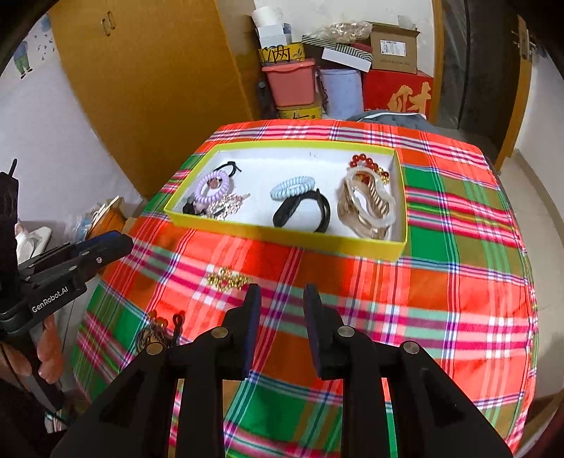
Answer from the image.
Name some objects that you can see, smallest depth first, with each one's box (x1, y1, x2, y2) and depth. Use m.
- black hair tie: [168, 311, 185, 347], 0.197 m
- black hair tie: [272, 189, 331, 233], 0.232 m
- red bead bracelet: [349, 153, 390, 185], 0.253 m
- light blue coil hair tie: [270, 176, 315, 201], 0.263 m
- purple coil hair tie: [195, 170, 231, 205], 0.292 m
- yellow shallow box: [164, 140, 407, 261], 0.316 m
- yellow shallow box: [258, 43, 306, 66], 0.657 m
- pink plastic bucket: [262, 59, 315, 107], 0.752 m
- red cardboard box: [363, 69, 433, 116], 0.780 m
- yellow shallow box: [278, 94, 322, 119], 0.857 m

